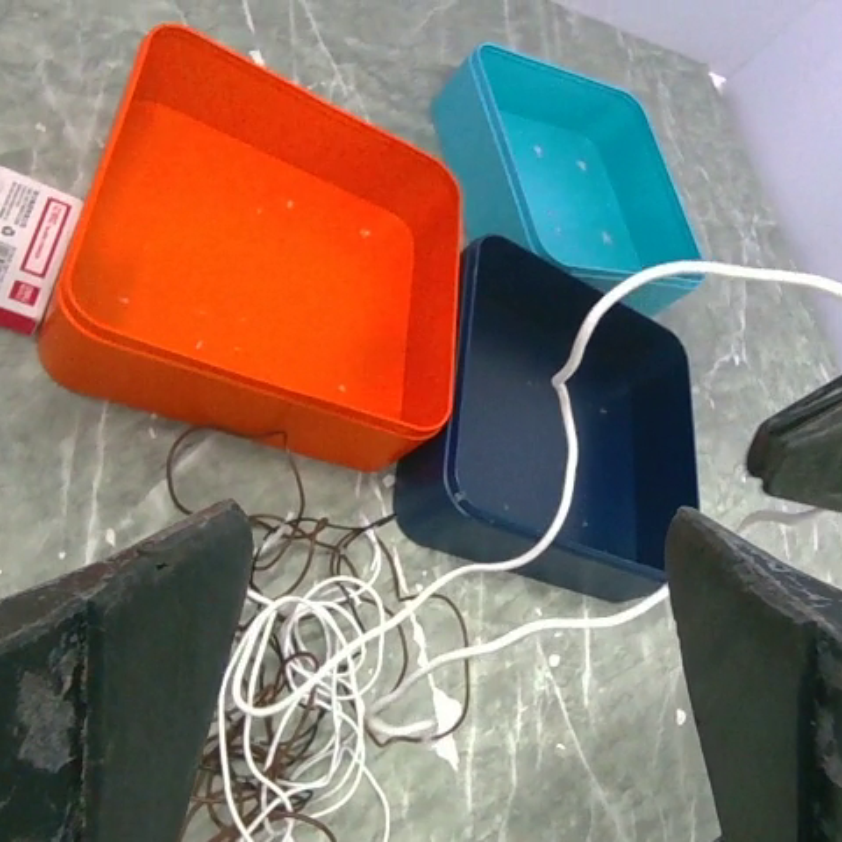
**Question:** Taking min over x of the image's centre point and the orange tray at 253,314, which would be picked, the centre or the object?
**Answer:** the object

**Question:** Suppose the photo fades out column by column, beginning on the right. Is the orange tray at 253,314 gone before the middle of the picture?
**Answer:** no

